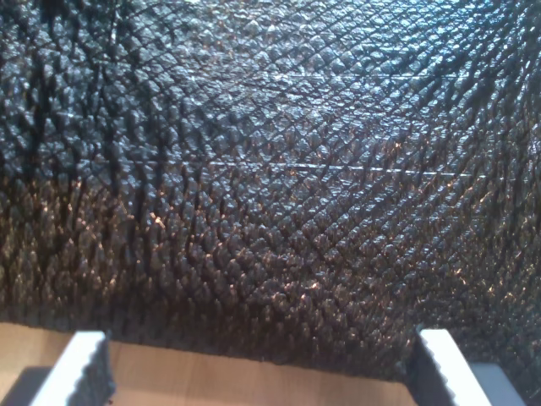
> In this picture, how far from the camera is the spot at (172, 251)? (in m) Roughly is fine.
0.23 m
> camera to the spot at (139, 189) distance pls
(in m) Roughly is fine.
0.24 m
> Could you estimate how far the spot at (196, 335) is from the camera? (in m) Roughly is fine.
0.23 m
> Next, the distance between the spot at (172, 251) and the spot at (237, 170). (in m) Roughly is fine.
0.05 m
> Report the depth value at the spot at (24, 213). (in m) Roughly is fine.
0.23 m
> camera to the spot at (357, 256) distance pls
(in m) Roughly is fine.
0.26 m
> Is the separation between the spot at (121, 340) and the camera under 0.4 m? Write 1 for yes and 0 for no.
1
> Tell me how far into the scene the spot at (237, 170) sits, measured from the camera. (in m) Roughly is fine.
0.25 m
